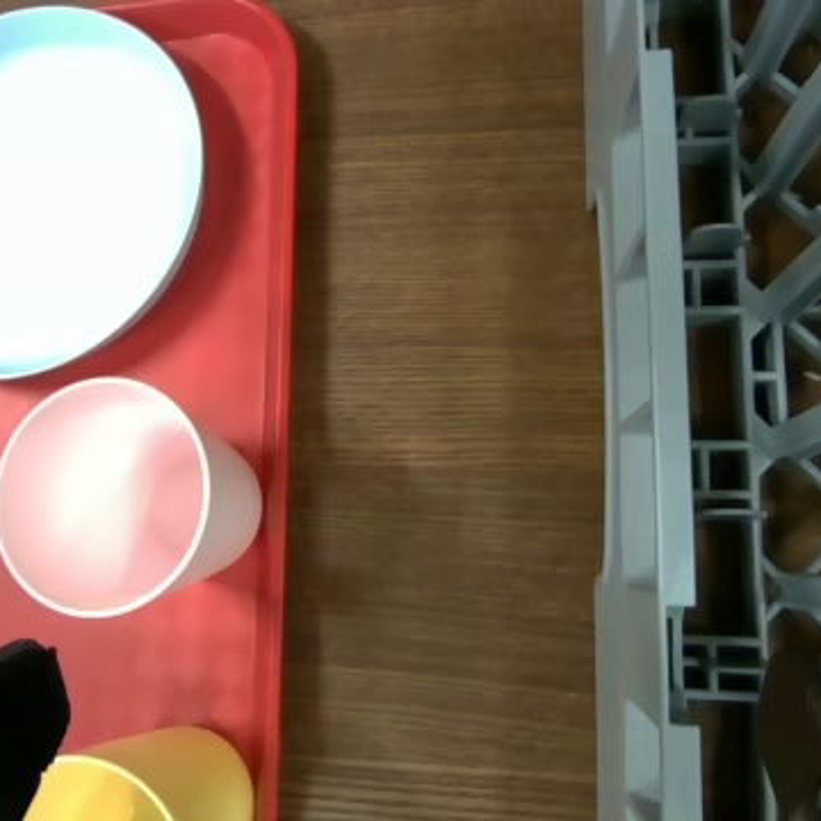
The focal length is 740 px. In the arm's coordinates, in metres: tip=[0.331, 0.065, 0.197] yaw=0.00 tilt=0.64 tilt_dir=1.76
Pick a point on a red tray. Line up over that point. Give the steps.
Red tray: at (169, 664)
Where the gripper would land: (475, 596)
Error right in the image ≈ -0.128 m
Error up in the image ≈ -0.030 m
Image right, in the arm's axes = (cos(yaw), sin(yaw)) = (cos(0.00), sin(0.00)) = (1.000, 0.000)
Image up, in the arm's axes = (-sin(yaw), cos(yaw)) = (0.000, 1.000)
Move = error right × image right + error up × image up = -0.128 × (1.000, 0.000) + (-0.030) × (0.000, 1.000) = (-0.128, -0.030) m
Goal = tip + move = (0.331, 0.065) + (-0.128, -0.030) = (0.203, 0.035) m
Distance to move = √((-0.128)² + (-0.030)²) = 0.131 m
Lined up before the move (within 0.02 m)? 0.131 ≥ 0.02, so no
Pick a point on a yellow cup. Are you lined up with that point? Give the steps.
Yellow cup: at (165, 774)
Where the gripper would land: (475, 596)
Error right in the image ≈ -0.097 m
Error up in the image ≈ -0.054 m
Image right, in the arm's axes = (cos(yaw), sin(yaw)) = (cos(0.00), sin(0.00)) = (1.000, 0.000)
Image up, in the arm's axes = (-sin(yaw), cos(yaw)) = (0.000, 1.000)
Move = error right × image right + error up × image up = -0.097 × (1.000, 0.000) + (-0.054) × (0.000, 1.000) = (-0.097, -0.054) m
Goal = tip + move = (0.331, 0.065) + (-0.097, -0.054) = (0.234, 0.011) m
Distance to move = √((-0.097)² + (-0.054)²) = 0.111 m
Lined up (within 0.02 m)? 0.111 ≥ 0.02, so no
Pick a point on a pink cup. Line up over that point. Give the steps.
Pink cup: at (128, 500)
Where the gripper would land: (475, 596)
Error right in the image ≈ -0.141 m
Error up in the image ≈ 0.037 m
Image right, in the arm's axes = (cos(yaw), sin(yaw)) = (cos(0.00), sin(0.00)) = (1.000, 0.000)
Image up, in the arm's axes = (-sin(yaw), cos(yaw)) = (0.000, 1.000)
Move = error right × image right + error up × image up = -0.141 × (1.000, 0.000) + 0.037 × (0.000, 1.000) = (-0.141, 0.037) m
Goal = tip + move = (0.331, 0.065) + (-0.141, 0.037) = (0.190, 0.102) m
Distance to move = √((-0.141)² + 0.037²) = 0.146 m
Lined up before the move (within 0.02 m)? 0.146 ≥ 0.02, so no
